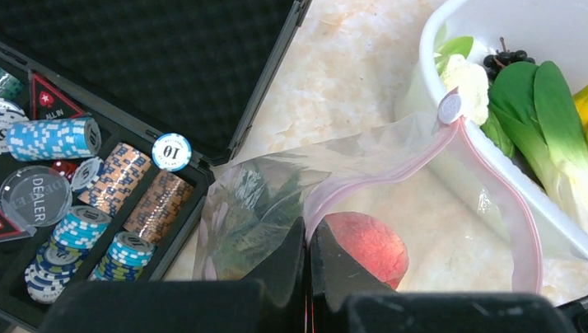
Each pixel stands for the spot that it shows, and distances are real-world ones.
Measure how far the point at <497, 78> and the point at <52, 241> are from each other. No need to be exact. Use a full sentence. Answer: Taking depth into account, the point at <497, 78> and the point at <52, 241> are 20 inches apart.
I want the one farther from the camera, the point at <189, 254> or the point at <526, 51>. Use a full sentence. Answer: Comparing how far the point at <189, 254> and the point at <526, 51> are from the camera, the farther is the point at <526, 51>.
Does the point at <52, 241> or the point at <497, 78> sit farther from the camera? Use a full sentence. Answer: Comparing how far the point at <52, 241> and the point at <497, 78> are from the camera, the farther is the point at <497, 78>.
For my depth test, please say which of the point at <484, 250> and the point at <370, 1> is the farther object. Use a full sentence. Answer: Checking the point at <484, 250> against the point at <370, 1>, the farther from the camera turns out to be the point at <370, 1>.
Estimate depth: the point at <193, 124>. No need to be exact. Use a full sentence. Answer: Measured from the camera, the point at <193, 124> is 15 inches away.
